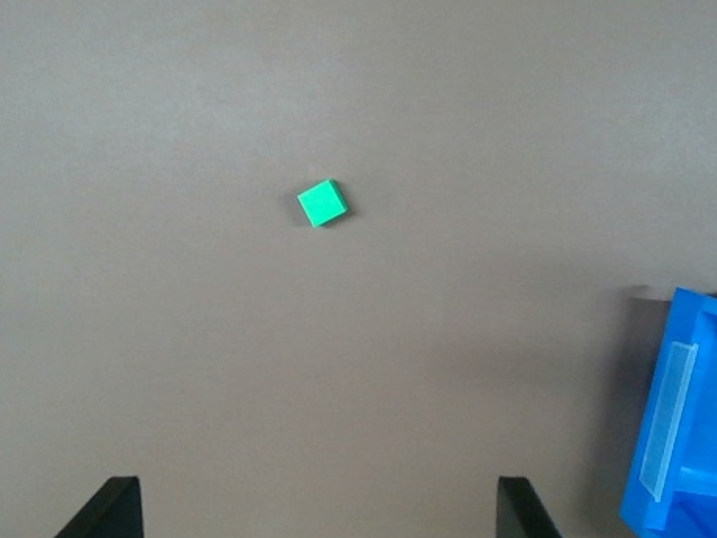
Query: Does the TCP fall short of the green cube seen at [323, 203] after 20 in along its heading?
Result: Nope
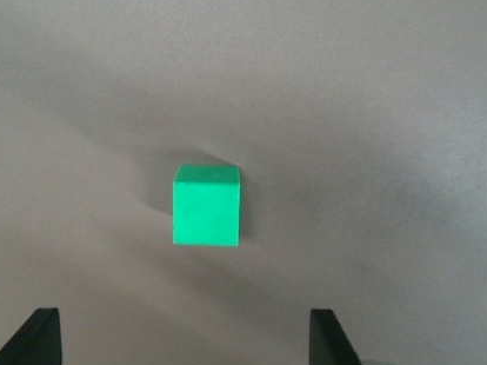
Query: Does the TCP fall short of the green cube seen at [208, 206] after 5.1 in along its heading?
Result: Nope
